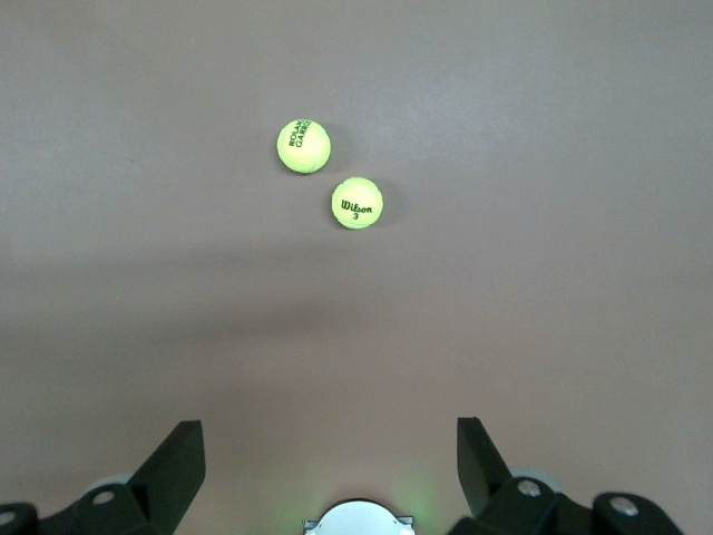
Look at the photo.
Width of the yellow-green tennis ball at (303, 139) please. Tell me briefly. 0.067m, roughly.
